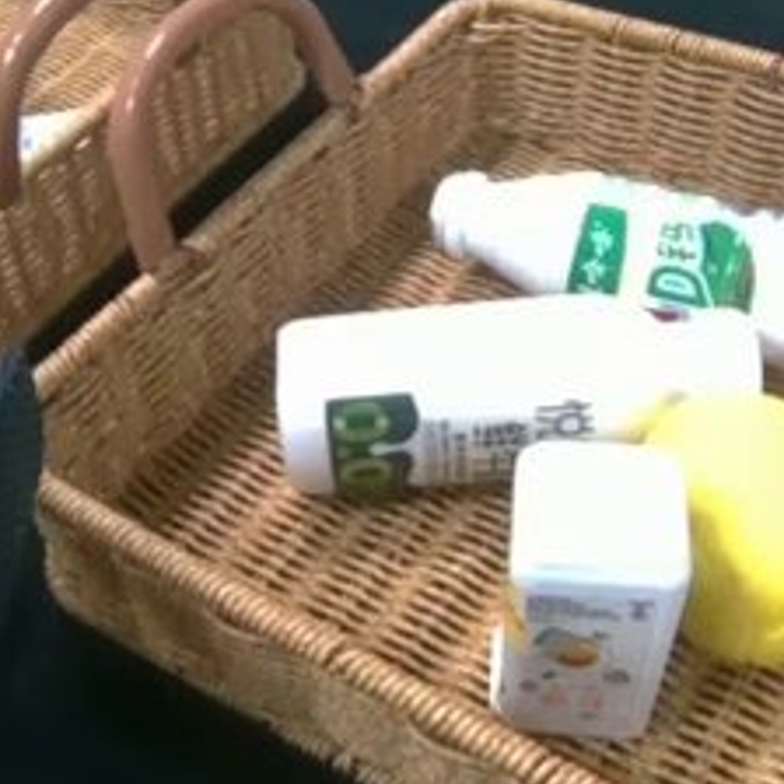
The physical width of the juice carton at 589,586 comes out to 4.1 centimetres.
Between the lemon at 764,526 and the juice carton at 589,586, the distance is 6.2 centimetres.
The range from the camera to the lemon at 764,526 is 29.7 centimetres.
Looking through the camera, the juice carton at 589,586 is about 26.6 centimetres away.
